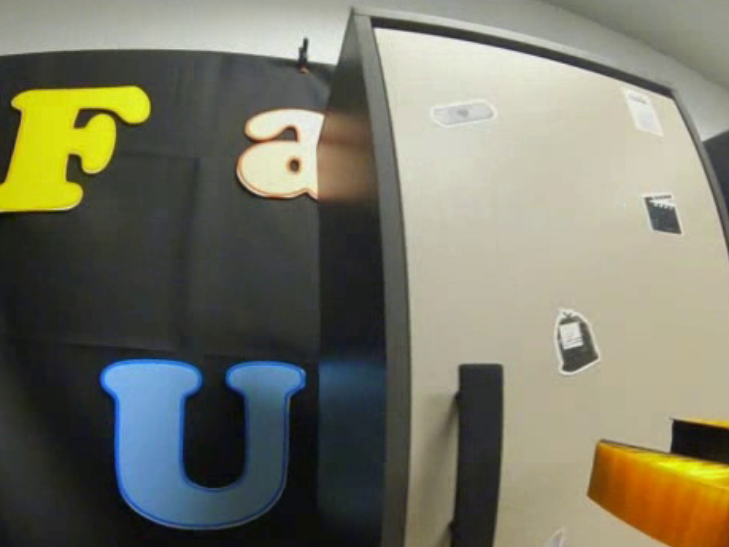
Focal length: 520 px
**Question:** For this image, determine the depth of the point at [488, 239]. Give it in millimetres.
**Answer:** 368 mm

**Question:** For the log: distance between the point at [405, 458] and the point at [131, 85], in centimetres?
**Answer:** 94.5 cm

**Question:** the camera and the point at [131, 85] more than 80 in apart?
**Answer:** No

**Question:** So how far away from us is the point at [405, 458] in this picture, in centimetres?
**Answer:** 31.2 cm

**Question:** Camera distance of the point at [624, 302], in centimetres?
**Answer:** 37.4 cm

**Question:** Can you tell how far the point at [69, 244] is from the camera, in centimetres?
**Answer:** 73.0 cm

